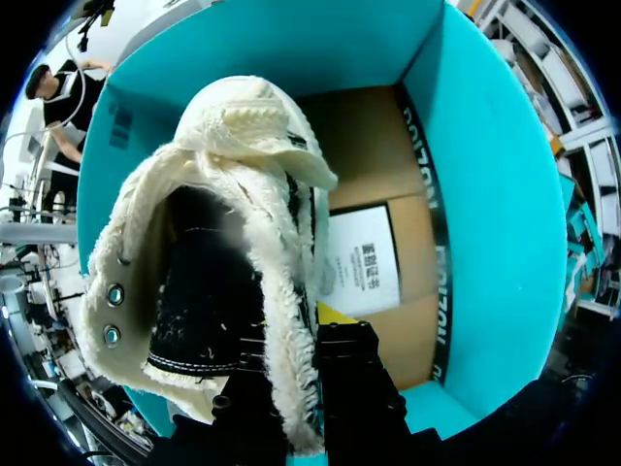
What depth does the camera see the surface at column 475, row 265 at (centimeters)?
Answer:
about 13.3 cm
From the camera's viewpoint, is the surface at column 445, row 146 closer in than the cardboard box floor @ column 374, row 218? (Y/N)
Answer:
Y
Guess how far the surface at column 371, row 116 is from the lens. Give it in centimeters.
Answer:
about 20.2 cm
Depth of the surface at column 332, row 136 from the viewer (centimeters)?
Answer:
about 20.7 cm
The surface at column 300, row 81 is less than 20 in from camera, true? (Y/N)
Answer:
Y
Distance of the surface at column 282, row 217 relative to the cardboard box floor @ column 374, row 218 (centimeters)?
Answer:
about 15.0 cm
